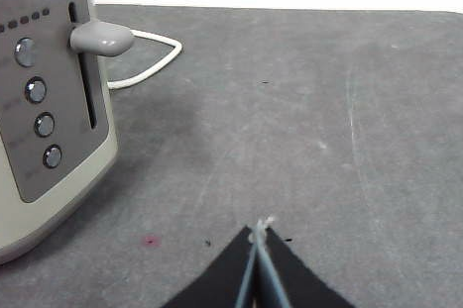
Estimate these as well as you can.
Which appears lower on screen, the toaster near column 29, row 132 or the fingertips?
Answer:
the fingertips
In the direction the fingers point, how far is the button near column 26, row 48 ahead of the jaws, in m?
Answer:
0.109m
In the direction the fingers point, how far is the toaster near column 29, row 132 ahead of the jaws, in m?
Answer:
0.106m
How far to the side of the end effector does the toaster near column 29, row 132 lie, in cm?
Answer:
left: 12.2cm
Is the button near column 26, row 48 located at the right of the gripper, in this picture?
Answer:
no
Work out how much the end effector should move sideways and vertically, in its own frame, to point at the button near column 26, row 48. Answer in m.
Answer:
left: 0.117m and up: 0.039m
